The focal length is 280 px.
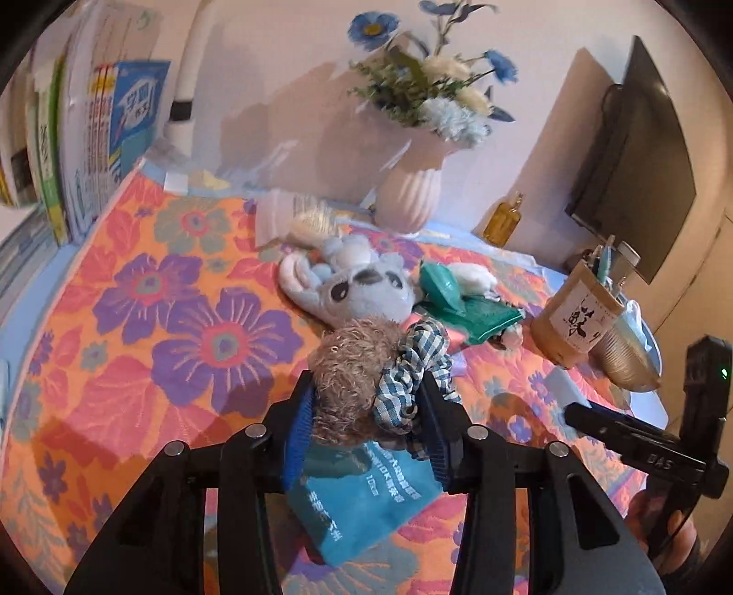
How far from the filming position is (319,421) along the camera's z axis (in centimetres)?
10.4

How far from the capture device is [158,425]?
0.12 meters

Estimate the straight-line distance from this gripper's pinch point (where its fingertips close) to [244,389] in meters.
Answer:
0.09

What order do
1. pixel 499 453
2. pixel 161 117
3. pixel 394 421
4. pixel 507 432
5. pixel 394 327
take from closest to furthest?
pixel 499 453, pixel 394 421, pixel 394 327, pixel 507 432, pixel 161 117

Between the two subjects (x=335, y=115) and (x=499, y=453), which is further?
(x=335, y=115)

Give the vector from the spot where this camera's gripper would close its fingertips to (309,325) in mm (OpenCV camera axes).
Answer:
(-43, -18, 96)

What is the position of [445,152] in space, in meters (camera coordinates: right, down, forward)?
(0.115, -0.210, 0.336)

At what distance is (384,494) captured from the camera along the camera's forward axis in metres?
0.14

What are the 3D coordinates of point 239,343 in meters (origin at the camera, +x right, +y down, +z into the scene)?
(-0.090, 0.028, 0.191)

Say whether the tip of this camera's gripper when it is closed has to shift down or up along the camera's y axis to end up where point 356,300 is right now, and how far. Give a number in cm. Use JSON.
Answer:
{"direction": "up", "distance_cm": 3.9}

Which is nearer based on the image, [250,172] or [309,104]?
[309,104]

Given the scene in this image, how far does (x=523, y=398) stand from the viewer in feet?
0.79

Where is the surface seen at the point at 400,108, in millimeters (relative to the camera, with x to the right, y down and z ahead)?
(49, -257, 300)

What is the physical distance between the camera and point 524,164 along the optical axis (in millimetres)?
461

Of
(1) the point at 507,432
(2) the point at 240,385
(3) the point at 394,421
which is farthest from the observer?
(1) the point at 507,432

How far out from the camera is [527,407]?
234 mm

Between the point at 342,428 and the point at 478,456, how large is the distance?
0.180 ft

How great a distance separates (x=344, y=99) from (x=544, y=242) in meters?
0.60

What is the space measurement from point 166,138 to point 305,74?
0.22 metres

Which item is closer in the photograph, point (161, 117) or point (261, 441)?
point (261, 441)

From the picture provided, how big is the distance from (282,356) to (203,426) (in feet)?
0.26

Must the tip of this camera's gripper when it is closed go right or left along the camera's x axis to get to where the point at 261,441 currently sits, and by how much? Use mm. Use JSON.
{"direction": "left", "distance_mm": 29}

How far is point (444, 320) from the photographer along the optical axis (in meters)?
0.22

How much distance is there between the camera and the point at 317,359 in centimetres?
11.7

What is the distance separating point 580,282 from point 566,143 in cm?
41.6

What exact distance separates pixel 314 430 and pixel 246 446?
0.04 metres

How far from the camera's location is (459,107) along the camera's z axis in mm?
280
